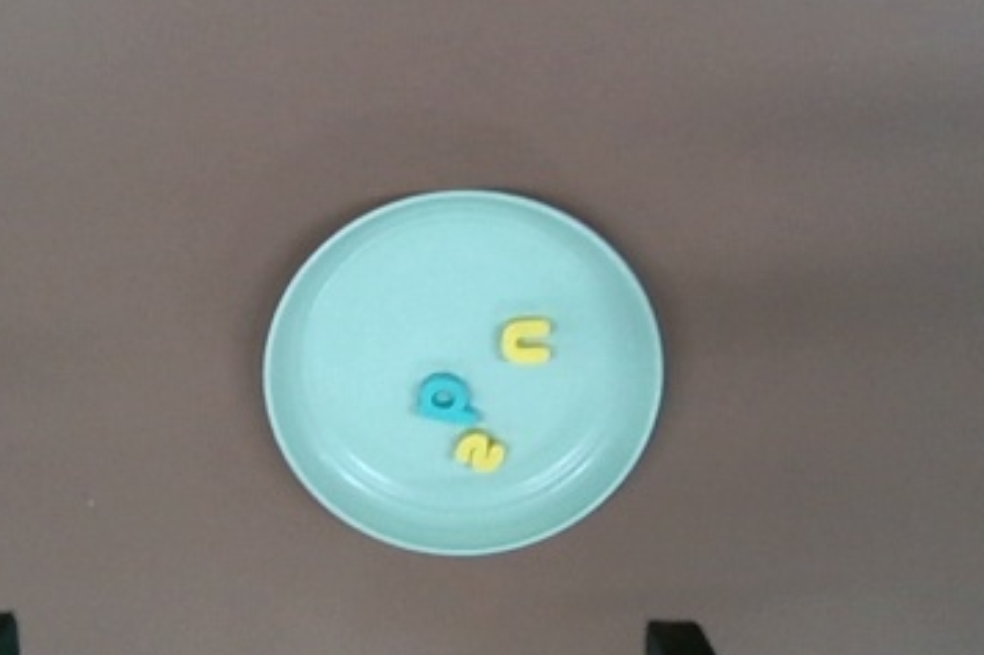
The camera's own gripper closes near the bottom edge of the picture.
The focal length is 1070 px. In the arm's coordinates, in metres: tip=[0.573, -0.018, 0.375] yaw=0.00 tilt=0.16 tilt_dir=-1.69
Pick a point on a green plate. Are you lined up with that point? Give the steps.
Green plate: pixel (451, 438)
Going straight down, the gripper lands at: (396, 167)
Offset right in the image ~ 0.027 m
Offset up in the image ~ -0.147 m
Image right, in the arm's axes = (cos(yaw), sin(yaw)) = (cos(0.00), sin(0.00)) = (1.000, 0.000)
Image up, in the arm's axes = (-sin(yaw), cos(yaw)) = (0.000, 1.000)
Move = offset right * image right + offset up * image up = 0.027 * (1.000, 0.000) + (-0.147) * (0.000, 1.000) = (0.027, -0.147) m
New position = tip + move = (0.573, -0.018) + (0.027, -0.147) = (0.600, -0.165) m
Distance to move = sqrt(0.027**2 + (-0.147)**2) = 0.149 m
Lined up (within 0.02 m)? 0.149 >= 0.02, so no
